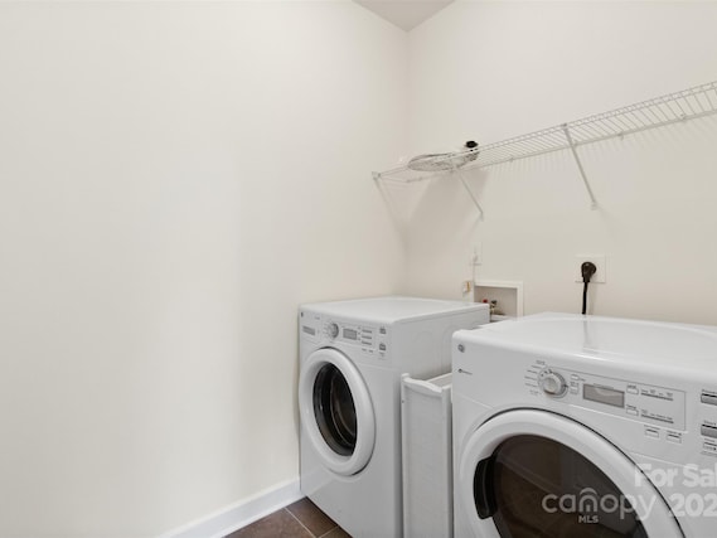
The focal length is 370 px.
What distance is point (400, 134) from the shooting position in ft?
7.59

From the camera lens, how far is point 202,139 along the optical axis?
1.53 m

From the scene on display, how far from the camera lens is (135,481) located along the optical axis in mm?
1373

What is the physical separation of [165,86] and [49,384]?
113 cm

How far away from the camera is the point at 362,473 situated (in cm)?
143

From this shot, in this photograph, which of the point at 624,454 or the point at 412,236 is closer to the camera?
the point at 624,454

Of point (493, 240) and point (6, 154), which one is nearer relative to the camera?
point (6, 154)

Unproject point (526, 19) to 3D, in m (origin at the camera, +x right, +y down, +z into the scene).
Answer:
(0.78, -1.15, 1.72)

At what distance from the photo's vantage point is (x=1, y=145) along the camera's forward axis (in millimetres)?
1143

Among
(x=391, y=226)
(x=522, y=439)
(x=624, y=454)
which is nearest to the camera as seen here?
(x=624, y=454)

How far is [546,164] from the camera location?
165 cm

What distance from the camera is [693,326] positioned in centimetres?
111

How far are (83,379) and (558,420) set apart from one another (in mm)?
1446

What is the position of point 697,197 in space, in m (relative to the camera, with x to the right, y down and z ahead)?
(1.15, -0.24, 1.26)

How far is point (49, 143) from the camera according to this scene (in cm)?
122

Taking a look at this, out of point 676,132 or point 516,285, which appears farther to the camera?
point 516,285

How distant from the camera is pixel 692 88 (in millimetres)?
1140

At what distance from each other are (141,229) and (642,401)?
1.56 metres

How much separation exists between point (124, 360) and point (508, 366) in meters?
1.29

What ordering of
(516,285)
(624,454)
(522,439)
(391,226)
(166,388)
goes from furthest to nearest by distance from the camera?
(391,226) > (516,285) > (166,388) > (522,439) > (624,454)

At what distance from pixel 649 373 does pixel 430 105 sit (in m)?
1.88

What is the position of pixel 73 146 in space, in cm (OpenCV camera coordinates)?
(-95, -41, 126)

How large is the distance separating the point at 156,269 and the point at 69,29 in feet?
2.73
